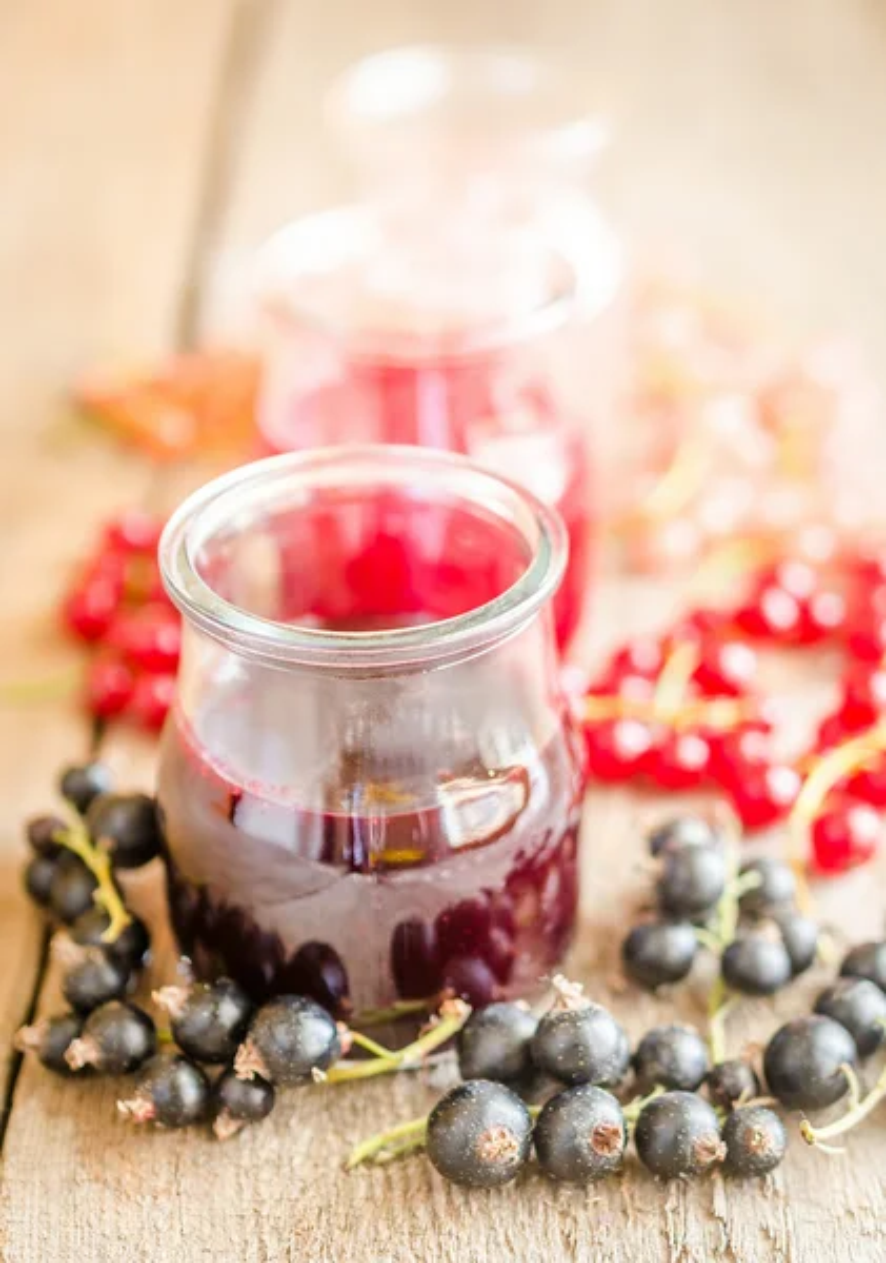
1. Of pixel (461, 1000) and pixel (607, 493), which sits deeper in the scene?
pixel (607, 493)
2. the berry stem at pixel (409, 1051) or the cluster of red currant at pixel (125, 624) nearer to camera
the berry stem
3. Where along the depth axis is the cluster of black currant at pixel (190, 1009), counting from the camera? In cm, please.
32.1 cm
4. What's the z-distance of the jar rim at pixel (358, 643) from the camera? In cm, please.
30.6 cm
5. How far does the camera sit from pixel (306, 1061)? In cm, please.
31.8 cm
